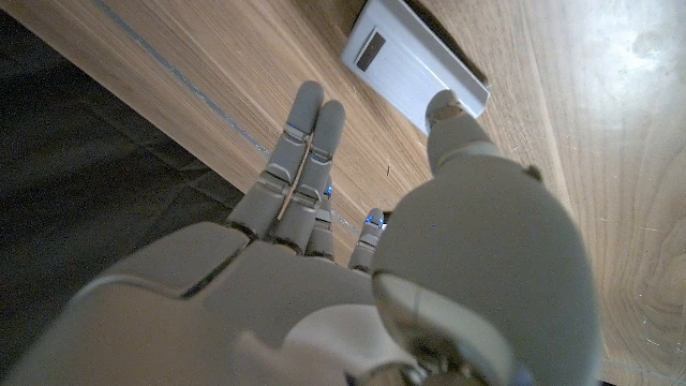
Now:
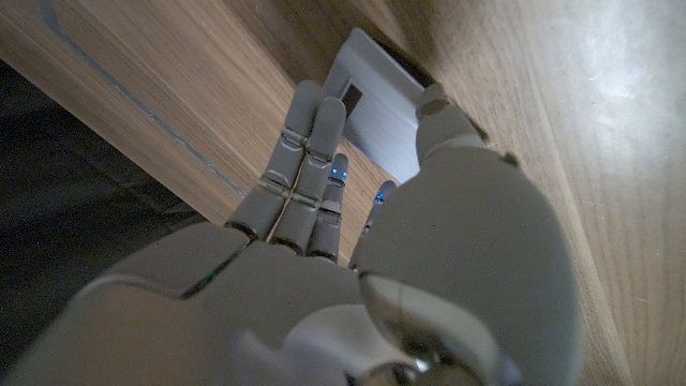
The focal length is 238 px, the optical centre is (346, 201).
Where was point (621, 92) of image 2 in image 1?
[593, 36]
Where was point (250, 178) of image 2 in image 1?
[268, 130]
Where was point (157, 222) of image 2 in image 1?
[175, 178]
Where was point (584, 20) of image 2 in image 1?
out of view
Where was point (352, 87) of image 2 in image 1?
[376, 35]
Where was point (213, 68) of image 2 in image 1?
[240, 20]
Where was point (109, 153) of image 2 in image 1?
[124, 112]
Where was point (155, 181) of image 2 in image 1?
[170, 139]
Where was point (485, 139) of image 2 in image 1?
[484, 82]
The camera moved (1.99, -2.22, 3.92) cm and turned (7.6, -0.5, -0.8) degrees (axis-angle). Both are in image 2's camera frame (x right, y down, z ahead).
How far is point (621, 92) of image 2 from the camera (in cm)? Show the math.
Same point in image 1: (593, 36)
Lens distortion: small, but non-square pixels can throw off triangulation
Depth by eye ~ 11.5 cm
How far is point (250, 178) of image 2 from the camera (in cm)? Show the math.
Same point in image 1: (268, 130)
Lens distortion: small
Corrected for the turn = (268, 130) rotated by (-7.6, 0.5, 0.8) degrees = (273, 162)
Disparity in x = 273 - 250 = 23 px
Pixels from centre = 273 - 346 = -73 px
Depth = (focal length * move right - pixels from centre * move ahead) / disparity = (238 * 1.99 - (-73) * 3.92) / 23 = (473.62 - (-286.16)) / 23 = 759.78 / 23 = 33.0 cm
